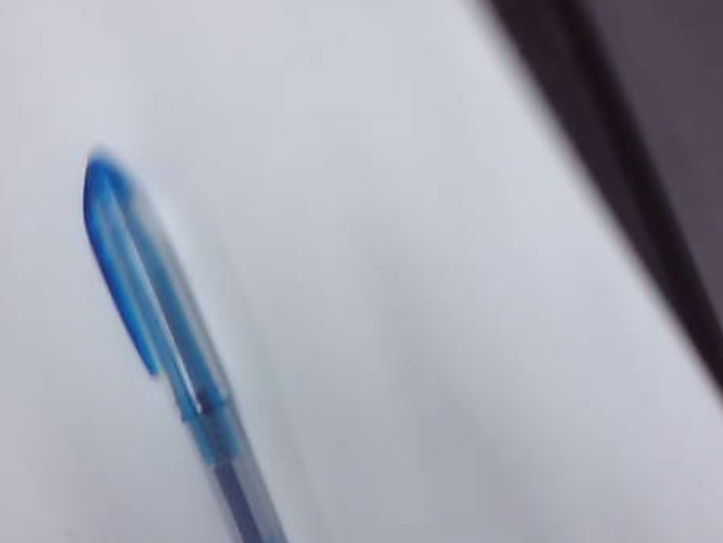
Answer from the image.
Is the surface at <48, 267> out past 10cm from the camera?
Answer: yes
